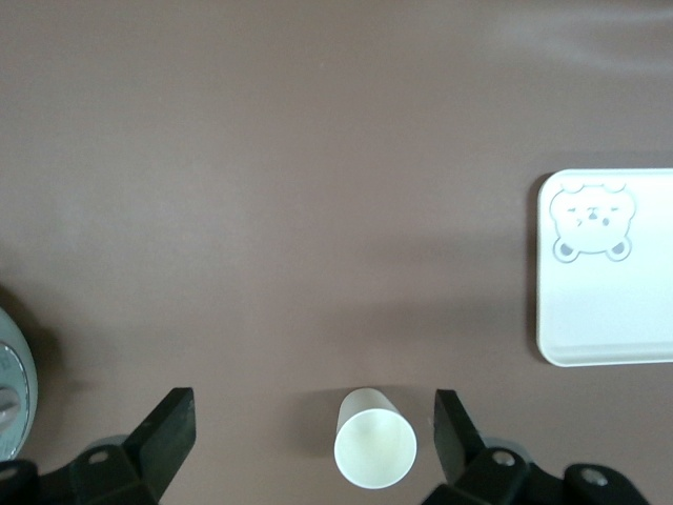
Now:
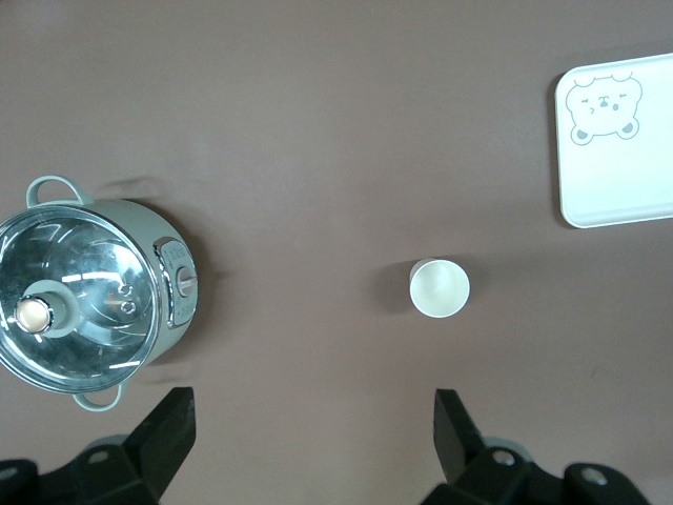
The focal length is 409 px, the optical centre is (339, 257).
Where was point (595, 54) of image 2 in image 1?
[586, 156]
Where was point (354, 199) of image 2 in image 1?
[276, 301]
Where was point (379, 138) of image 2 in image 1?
[315, 225]
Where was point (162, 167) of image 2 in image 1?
[10, 229]
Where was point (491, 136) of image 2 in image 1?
[458, 239]
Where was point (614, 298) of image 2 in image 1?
[594, 455]
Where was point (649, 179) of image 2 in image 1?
[640, 312]
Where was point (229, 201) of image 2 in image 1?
[103, 286]
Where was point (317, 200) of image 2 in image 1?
[224, 297]
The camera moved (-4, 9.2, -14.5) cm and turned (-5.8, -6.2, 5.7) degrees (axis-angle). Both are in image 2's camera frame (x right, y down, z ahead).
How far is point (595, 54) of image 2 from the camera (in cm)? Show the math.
Same point in image 1: (586, 156)
Lens distortion: small
With the camera's turn undone = (586, 156) rotated by (5.8, 6.2, -5.7) degrees = (646, 72)
Shift in x = 646 − 595 = 51 px
Pixels from centre = 646 − 339 = 307 px
Depth = (focal length × move right − pixels from centre × move ahead) / shift = (409 × (-4) − 307 × (-14.5)) / 51 = (-1636 − (-4451.5)) / 51 = 2815.5 / 51 = 55.2 cm
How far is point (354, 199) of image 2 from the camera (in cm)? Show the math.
Same point in image 1: (276, 301)
Lens distortion: small
With the camera's turn undone = (276, 301) rotated by (5.8, 6.2, -5.7) degrees = (324, 263)
Shift in y = 263 − 199 = 64 px
Pixels from centre = 263 − 257 = 6 px
Depth = (focal length × move down − pixels from centre × move ahead) / shift = (409 × 9.2 − 6 × (-14.5)) / 64 = (3762.8 − (-87)) / 64 = 3849.8 / 64 = 60.2 cm
